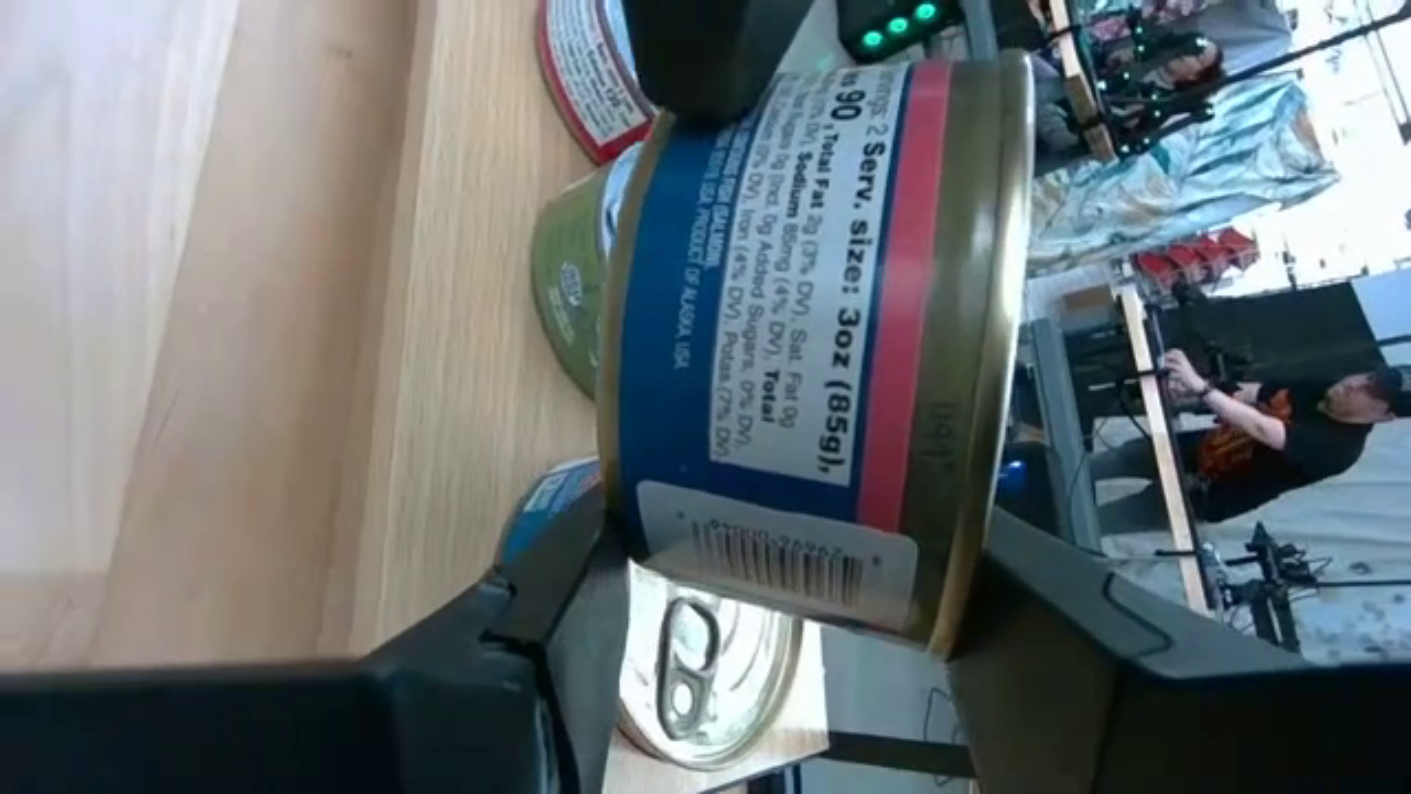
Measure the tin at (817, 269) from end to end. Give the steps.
Actual size ≈ 6.7 cm
Endpoints: (778, 606), (840, 72)
Size in pixels = √((840 - 778)² + (606 - 72)²) = 538 px
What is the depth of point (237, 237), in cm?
19.3
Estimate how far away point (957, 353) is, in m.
0.07
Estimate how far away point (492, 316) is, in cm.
20.2
